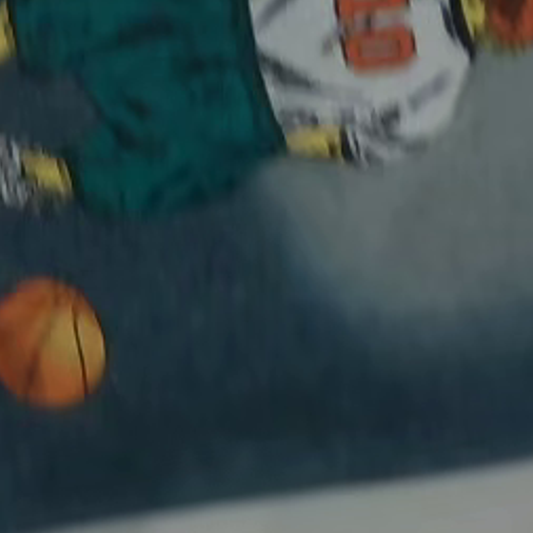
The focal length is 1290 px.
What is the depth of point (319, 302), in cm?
28.8
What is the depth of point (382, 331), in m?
0.29
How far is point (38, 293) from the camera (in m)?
0.27
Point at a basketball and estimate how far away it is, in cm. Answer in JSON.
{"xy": [47, 342], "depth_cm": 26.8}
